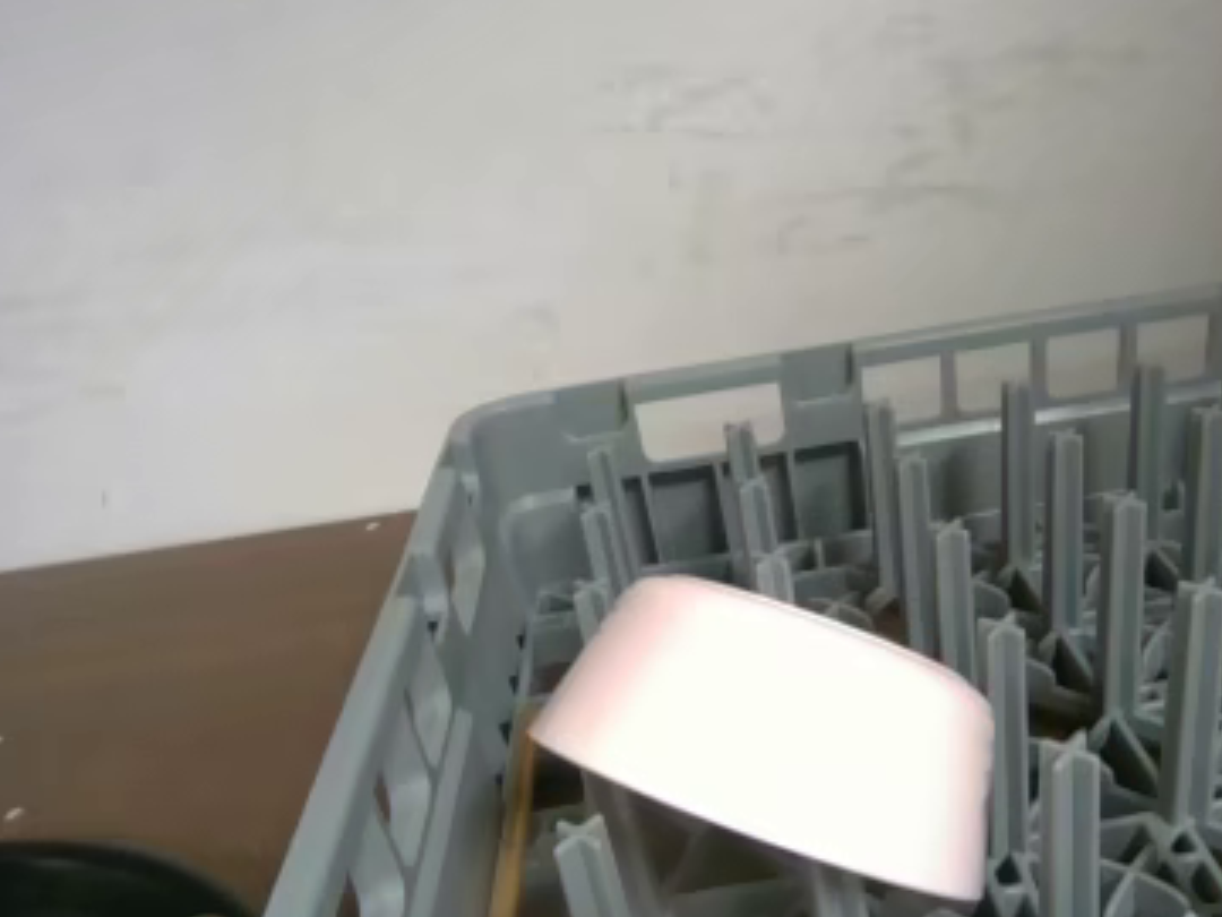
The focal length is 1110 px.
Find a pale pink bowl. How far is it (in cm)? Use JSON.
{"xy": [795, 731], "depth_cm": 23.4}
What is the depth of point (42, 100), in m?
0.525
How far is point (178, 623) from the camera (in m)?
0.552
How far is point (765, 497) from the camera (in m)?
0.457
